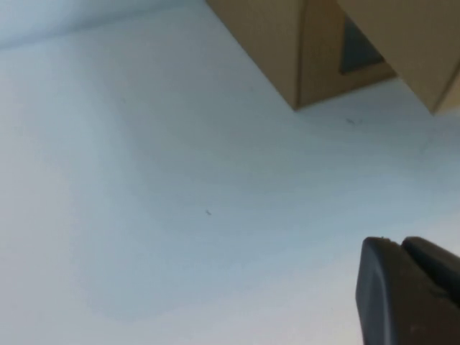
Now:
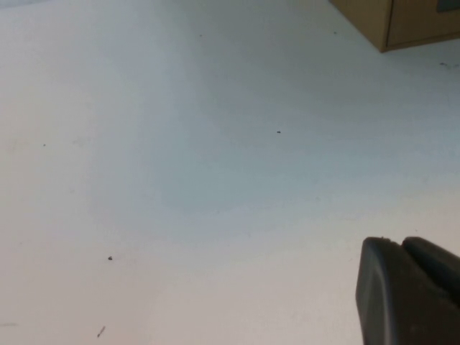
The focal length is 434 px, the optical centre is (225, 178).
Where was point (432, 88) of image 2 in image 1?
[342, 149]
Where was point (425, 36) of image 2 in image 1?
[333, 93]
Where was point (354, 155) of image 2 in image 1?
[279, 235]
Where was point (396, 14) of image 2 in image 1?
[304, 81]
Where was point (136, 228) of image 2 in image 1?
out of view
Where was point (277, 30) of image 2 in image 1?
[197, 85]
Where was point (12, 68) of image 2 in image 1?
out of view
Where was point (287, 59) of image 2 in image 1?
[210, 122]
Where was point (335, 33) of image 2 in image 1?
[252, 86]
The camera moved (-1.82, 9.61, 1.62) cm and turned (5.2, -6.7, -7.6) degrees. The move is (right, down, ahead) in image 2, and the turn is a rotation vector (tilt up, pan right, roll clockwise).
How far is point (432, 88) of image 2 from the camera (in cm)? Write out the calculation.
Match in image 1: (342, 149)
Lens distortion: small
Corrected for the turn = (342, 149) rotated by (-5.2, 6.7, 7.6) degrees = (399, 208)
Disparity in y = 208 - 88 = 120 px
Pixels from centre = 208 - 178 = 30 px
Depth = (focal length * move down - pixels from centre * move ahead) / disparity = (434 * 9.61 - 30 * 1.62) / 120 = (4170.74 - 48.6) / 120 = 4122.14 / 120 = 34.4 cm
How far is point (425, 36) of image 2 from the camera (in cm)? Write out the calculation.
Match in image 1: (333, 93)
Lens distortion: small
Corrected for the turn = (333, 93) rotated by (-5.2, 6.7, 7.6) degrees = (395, 150)
Disparity in y = 150 - 36 = 114 px
Pixels from centre = 150 - 178 = -28 px
Depth = (focal length * move down - pixels from centre * move ahead) / disparity = (434 * 9.61 - (-28) * 1.62) / 114 = (4170.74 - (-45.36)) / 114 = 4216.1 / 114 = 37.0 cm
